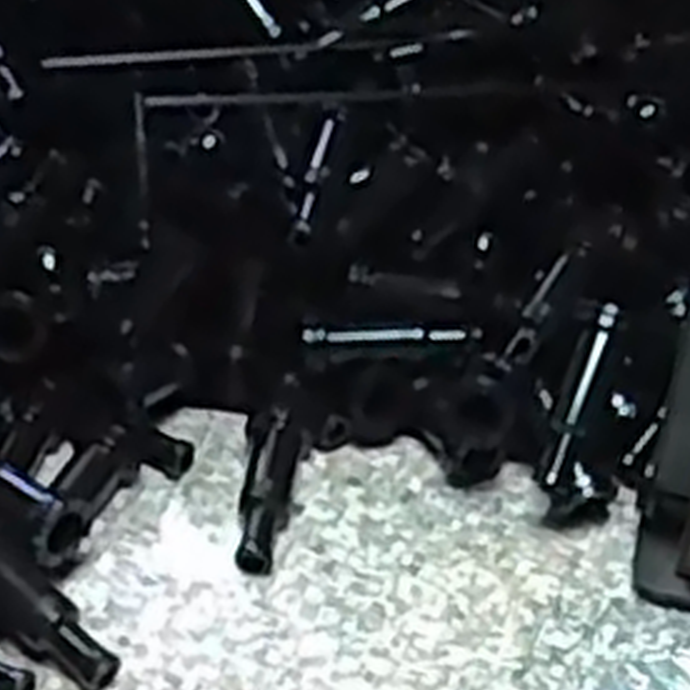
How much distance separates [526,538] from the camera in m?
0.517

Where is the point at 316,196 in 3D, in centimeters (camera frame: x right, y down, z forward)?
(-1.0, -5.3, 54.1)

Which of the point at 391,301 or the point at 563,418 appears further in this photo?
the point at 391,301

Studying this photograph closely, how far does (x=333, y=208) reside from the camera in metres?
0.555

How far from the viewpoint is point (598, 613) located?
1.601ft

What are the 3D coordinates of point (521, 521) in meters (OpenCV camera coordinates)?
(0.064, 0.064, 0.525)

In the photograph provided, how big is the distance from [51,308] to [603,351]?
196 millimetres

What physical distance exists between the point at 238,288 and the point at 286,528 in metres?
0.096

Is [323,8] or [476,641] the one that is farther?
[323,8]

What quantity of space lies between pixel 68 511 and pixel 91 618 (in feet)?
0.119

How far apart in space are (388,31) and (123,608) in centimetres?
24.4

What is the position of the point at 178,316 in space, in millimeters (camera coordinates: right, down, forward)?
(-61, -10, 557)

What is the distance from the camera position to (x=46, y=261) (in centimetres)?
54.5

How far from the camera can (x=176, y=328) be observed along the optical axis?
0.558 meters

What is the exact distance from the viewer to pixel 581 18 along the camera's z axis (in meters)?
0.585

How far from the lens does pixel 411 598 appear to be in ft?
1.624

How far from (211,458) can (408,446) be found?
74 mm

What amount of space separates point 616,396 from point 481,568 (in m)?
0.079

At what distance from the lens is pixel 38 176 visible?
21.44 inches

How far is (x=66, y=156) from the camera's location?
1.794 feet

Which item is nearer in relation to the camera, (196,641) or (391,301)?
(196,641)
